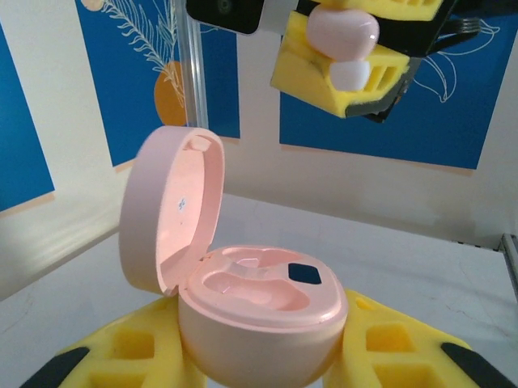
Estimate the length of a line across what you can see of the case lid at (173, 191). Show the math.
True size: about 3.7 cm
Endpoints: (154, 292), (186, 128)
Apparent size = sqrt((186 - 154)^2 + (292 - 128)^2) = 167 px
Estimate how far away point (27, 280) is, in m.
0.535
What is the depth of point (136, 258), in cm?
6.7
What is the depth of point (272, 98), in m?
0.748
